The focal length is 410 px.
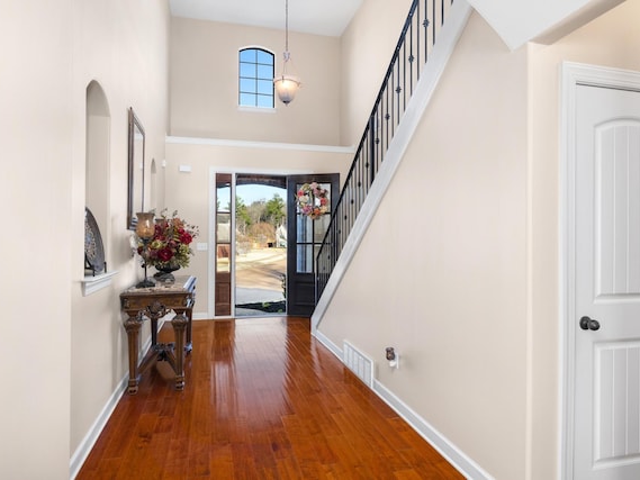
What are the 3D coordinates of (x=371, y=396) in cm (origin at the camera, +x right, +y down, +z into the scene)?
(43, 129, 338)

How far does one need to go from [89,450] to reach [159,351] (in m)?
1.38

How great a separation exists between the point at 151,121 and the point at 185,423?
3.45 m

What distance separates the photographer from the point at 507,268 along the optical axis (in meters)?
1.98

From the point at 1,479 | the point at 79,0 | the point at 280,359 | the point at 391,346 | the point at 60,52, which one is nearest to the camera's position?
the point at 1,479

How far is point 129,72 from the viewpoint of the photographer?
3540 mm

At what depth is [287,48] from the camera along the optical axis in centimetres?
744

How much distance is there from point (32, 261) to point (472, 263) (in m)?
2.06

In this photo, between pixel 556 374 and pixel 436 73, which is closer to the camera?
pixel 556 374

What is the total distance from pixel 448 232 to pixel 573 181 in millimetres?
756

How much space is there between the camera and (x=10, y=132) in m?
1.35

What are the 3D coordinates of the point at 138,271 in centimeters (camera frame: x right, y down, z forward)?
(-189, 33, 428)

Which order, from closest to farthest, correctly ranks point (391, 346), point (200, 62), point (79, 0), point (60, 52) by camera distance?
1. point (60, 52)
2. point (79, 0)
3. point (391, 346)
4. point (200, 62)

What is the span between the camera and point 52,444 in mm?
1739

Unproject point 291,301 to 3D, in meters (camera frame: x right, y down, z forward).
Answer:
(-0.47, 1.04, 6.85)

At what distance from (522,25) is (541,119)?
0.42 metres

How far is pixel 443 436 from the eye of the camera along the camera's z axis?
2.50 meters

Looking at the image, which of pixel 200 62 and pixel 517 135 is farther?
pixel 200 62

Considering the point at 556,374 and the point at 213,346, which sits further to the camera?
the point at 213,346

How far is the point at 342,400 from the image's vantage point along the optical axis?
3.30 metres

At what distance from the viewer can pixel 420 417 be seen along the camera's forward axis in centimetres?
277

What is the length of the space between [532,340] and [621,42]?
1.49 meters

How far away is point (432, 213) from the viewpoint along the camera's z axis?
268cm
